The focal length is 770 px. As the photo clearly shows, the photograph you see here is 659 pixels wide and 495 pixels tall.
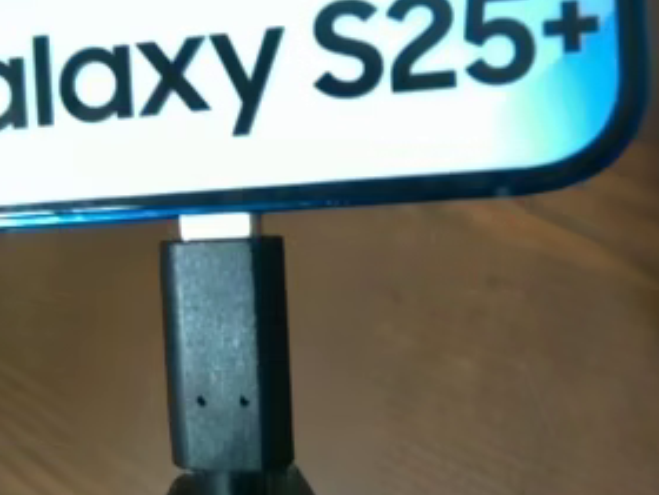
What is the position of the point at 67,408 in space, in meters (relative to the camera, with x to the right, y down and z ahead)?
(-0.120, 0.074, 0.334)

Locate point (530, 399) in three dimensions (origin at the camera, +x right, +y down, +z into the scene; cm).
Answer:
(7.3, 5.6, 29.5)

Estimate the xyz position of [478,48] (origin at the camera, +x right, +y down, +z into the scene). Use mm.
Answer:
(13, -18, 72)

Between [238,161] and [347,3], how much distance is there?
0.018m

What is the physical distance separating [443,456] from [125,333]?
0.488 feet

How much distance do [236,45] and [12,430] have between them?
31.6 centimetres

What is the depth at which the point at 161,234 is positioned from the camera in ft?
1.177

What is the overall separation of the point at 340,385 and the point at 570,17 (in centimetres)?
25.2

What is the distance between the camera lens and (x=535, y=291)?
0.310 m

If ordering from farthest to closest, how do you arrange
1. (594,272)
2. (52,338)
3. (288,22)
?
(52,338) > (594,272) > (288,22)

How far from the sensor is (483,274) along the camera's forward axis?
0.317 meters

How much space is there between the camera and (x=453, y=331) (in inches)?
12.25

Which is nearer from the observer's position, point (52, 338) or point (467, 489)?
point (467, 489)

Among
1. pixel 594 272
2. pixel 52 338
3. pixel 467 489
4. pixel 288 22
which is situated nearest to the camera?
pixel 288 22

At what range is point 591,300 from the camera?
30.4cm

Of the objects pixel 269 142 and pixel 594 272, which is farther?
pixel 594 272

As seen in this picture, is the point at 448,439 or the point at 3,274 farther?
the point at 3,274

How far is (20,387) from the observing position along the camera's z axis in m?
0.343

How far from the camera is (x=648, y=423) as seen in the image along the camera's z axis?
0.284 meters

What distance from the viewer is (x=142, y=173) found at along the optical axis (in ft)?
0.240

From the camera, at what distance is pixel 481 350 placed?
0.306 m

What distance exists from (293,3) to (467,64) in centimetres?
1.7
